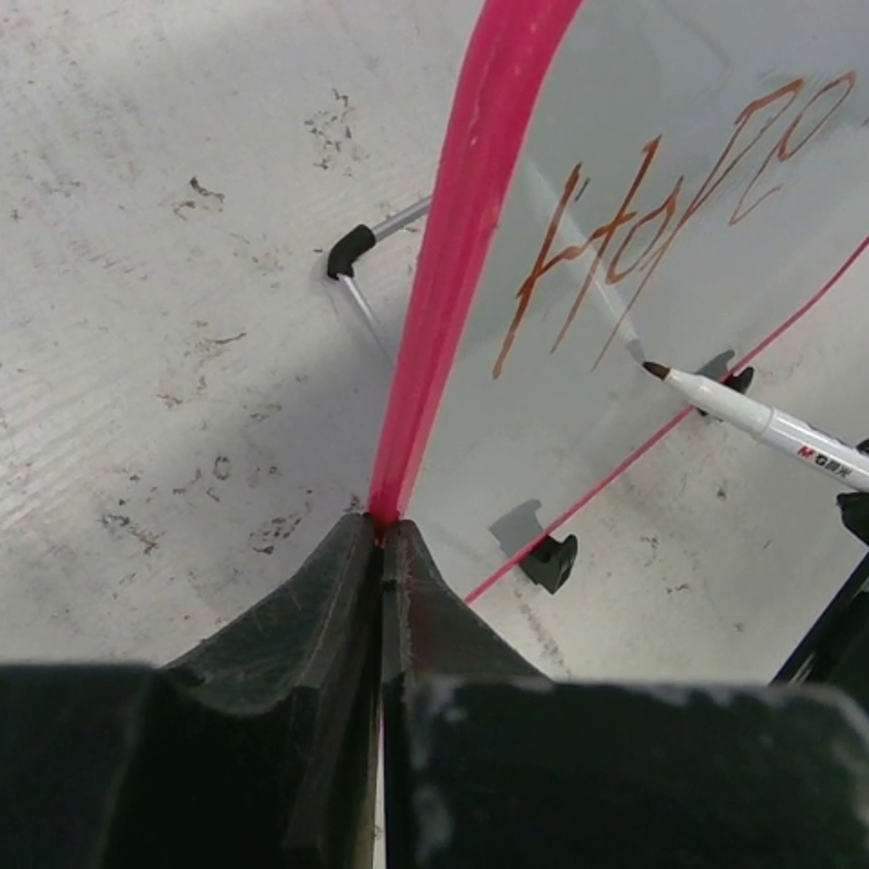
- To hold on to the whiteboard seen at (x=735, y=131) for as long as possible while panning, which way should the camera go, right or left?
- Right.
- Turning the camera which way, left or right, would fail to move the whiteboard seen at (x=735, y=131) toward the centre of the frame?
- Left.
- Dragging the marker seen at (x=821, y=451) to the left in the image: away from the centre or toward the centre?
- Toward the centre.
